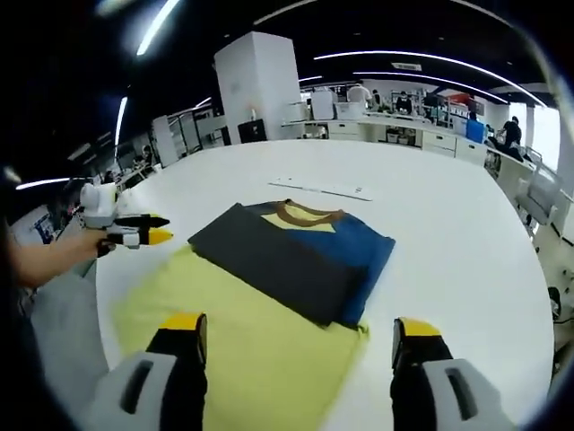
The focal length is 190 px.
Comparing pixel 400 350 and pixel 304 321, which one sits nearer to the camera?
pixel 400 350

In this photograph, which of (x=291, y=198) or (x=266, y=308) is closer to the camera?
(x=266, y=308)

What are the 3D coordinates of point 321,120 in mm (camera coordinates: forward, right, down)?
(2130, 331, -1395)

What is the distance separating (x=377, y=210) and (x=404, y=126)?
2.003 m

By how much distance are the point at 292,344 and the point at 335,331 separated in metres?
0.045

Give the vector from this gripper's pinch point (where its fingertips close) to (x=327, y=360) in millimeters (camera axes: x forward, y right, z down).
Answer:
(16, 18, 65)

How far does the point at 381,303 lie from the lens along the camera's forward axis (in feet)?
0.635

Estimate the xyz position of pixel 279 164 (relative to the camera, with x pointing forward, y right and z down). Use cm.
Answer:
(64.9, -5.8, -23.2)

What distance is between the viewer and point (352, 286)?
0.208 metres

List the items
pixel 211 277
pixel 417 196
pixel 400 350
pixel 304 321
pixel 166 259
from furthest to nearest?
1. pixel 417 196
2. pixel 166 259
3. pixel 211 277
4. pixel 304 321
5. pixel 400 350

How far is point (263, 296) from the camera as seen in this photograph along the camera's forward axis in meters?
0.218

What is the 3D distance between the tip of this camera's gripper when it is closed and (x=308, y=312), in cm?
7.4

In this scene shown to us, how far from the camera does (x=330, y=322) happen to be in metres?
0.181

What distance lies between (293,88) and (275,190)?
356.6 centimetres

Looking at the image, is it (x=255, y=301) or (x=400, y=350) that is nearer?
(x=400, y=350)

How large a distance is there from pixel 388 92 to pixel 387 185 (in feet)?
19.456

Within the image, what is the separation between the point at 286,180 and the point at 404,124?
2.120 metres

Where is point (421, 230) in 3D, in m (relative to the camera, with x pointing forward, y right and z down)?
(0.275, 0.217, 0.001)

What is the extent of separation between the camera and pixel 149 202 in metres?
0.668

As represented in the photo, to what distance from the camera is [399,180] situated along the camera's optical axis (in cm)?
42.9

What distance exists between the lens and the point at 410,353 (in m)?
0.062

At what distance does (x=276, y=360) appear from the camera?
5.86 inches

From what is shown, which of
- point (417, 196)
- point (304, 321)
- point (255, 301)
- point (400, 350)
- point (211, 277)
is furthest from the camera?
point (417, 196)

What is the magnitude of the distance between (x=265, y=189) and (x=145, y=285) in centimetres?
37.4

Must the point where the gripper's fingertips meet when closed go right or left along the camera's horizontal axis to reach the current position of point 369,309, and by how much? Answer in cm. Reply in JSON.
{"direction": "right", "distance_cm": 7.2}

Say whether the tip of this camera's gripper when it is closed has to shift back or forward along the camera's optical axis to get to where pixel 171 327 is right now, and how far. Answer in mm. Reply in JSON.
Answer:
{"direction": "back", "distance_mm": 52}

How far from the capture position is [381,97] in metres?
4.130
